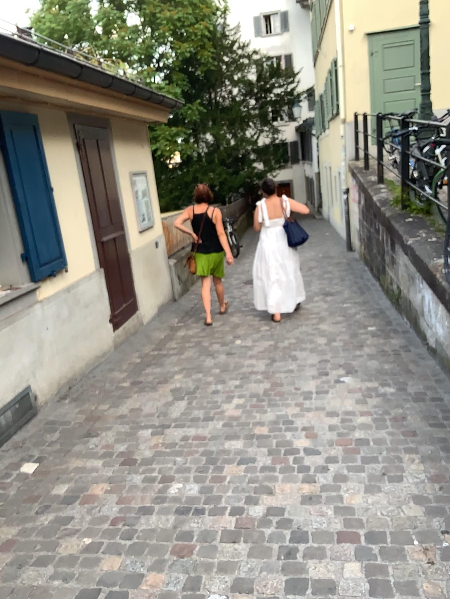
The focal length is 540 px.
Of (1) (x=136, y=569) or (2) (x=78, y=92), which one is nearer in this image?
(1) (x=136, y=569)

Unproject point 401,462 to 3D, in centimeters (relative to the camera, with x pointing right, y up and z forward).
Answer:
(93, -86, 284)

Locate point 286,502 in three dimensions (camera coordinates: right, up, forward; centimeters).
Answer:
(30, -98, 260)

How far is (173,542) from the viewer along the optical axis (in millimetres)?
2387

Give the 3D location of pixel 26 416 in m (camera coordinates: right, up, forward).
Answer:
(-1.41, -0.83, 3.81)

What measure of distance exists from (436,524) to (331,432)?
3.34 feet

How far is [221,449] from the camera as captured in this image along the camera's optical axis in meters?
3.22

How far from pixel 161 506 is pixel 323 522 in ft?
2.63

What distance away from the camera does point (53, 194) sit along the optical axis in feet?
14.8

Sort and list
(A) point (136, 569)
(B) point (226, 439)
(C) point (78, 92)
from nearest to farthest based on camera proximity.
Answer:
(A) point (136, 569)
(B) point (226, 439)
(C) point (78, 92)

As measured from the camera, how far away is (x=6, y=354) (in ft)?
12.1

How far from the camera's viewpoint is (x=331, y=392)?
393 cm

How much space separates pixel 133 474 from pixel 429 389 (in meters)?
2.10

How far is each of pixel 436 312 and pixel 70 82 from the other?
11.2 ft

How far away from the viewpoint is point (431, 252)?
444 cm

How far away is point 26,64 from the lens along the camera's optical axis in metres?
3.59

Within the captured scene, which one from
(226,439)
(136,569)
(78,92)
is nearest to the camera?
(136,569)

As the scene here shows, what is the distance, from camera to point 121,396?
4299mm

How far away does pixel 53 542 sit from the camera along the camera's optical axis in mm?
2479

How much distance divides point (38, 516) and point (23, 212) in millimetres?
2298

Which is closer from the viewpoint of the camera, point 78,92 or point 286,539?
point 286,539

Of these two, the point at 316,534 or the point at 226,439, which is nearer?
the point at 316,534

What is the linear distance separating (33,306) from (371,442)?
2.59 meters
